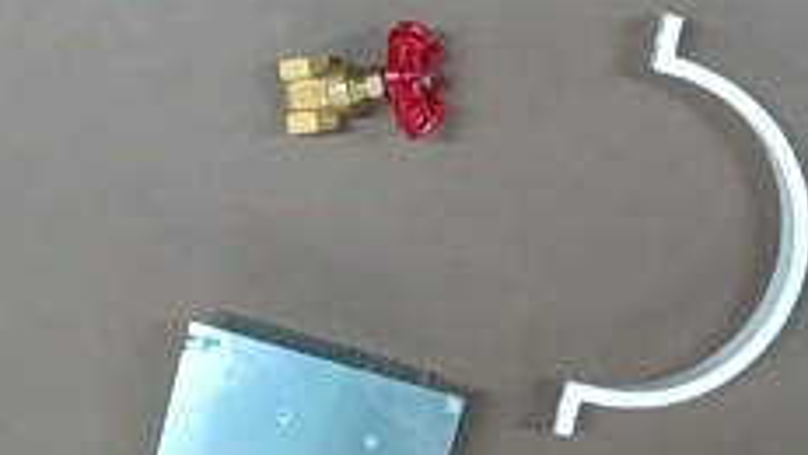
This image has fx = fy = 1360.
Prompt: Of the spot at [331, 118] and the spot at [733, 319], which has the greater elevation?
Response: the spot at [331, 118]

